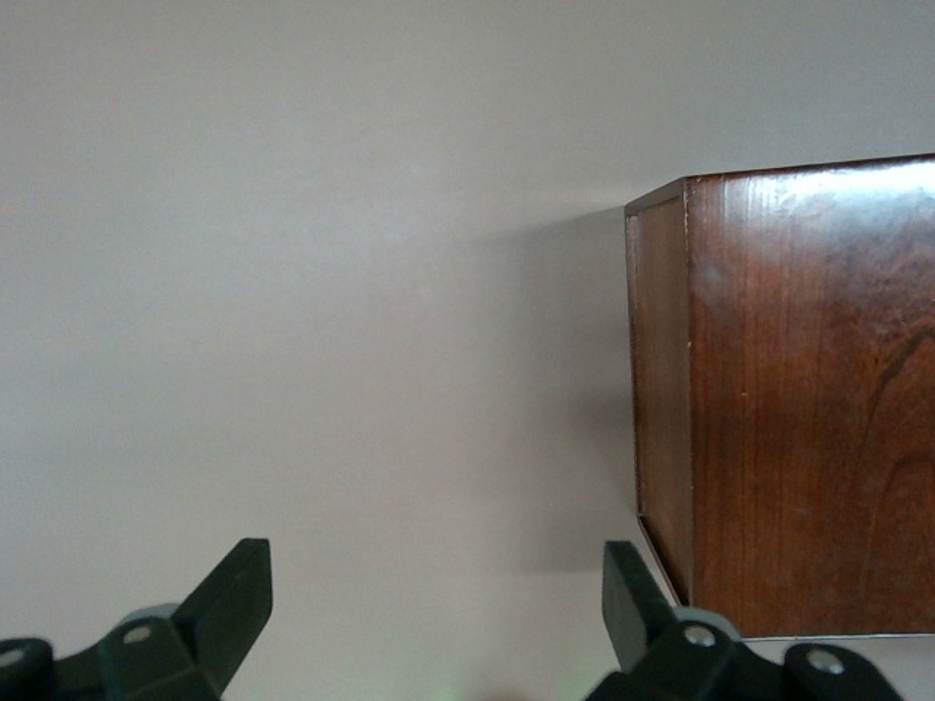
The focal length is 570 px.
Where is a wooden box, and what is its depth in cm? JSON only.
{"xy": [783, 284], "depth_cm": 37.9}
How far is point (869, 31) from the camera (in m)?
0.535
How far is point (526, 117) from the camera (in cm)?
57.2
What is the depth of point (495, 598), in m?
0.665
